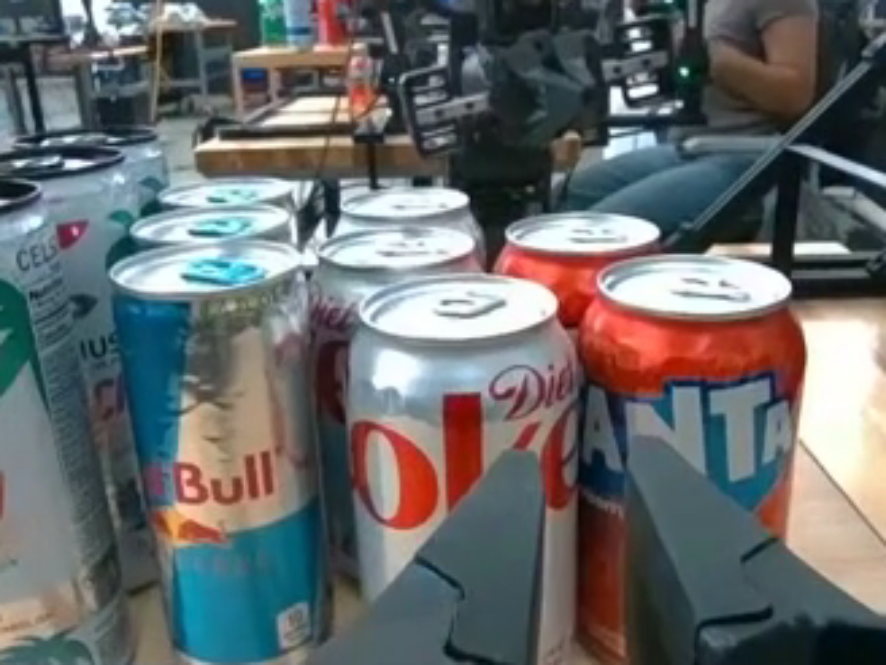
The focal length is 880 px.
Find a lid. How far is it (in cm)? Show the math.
Location: (690, 287)
Opposite edges: (601, 287), (790, 287)
Apparent span = 790 - 601 = 189 px
Real span ~ 5.3 cm
Distance = focal length * real span / apparent span = 880 * 5.3 / 189 = 24.7 cm
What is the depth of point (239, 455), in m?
0.24
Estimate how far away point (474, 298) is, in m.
0.25
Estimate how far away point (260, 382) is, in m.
0.24
